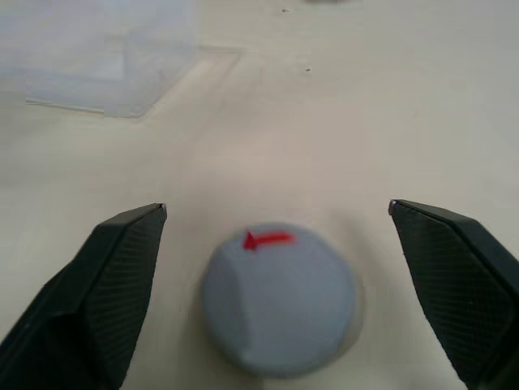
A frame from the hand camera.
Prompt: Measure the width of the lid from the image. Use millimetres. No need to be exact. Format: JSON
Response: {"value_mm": 51}

